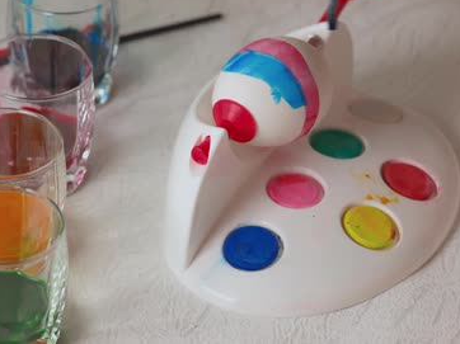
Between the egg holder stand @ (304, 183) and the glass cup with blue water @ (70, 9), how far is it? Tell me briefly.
Just about 6.3 in.

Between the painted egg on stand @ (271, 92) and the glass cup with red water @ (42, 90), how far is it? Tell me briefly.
Just about 5.1 in.

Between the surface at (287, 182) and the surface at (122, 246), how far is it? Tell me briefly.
Just about 3.0 in.

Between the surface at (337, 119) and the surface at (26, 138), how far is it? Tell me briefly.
Just about 5.6 in.

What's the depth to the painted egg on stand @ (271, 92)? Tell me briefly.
It's about 21.6 in away.

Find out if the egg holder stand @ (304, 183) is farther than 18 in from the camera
yes

